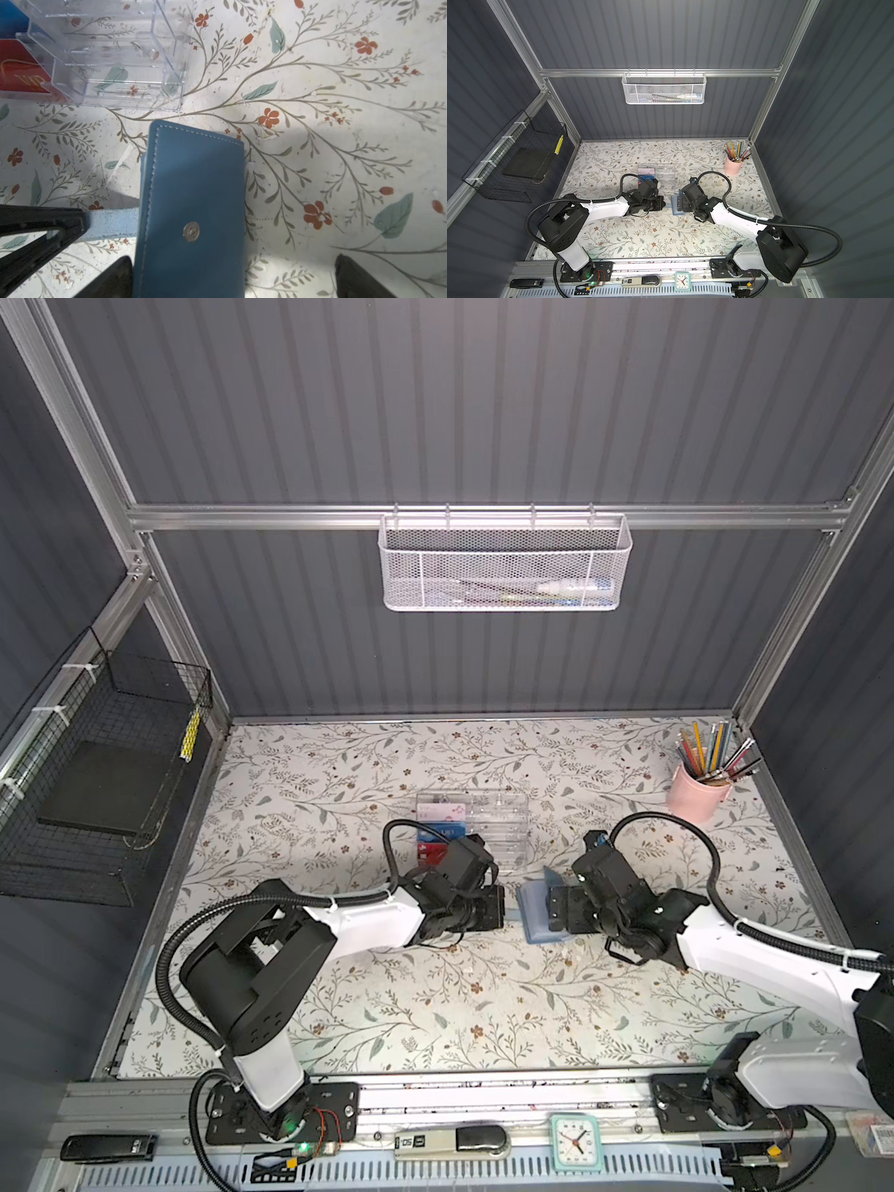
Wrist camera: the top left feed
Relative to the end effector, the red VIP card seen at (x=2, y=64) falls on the left.
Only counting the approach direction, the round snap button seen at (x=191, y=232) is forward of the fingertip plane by 1.8cm.
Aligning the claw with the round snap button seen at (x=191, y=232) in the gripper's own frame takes 2.2cm left and 0.3cm up.
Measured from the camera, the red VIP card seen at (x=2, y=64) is 17.3cm away.
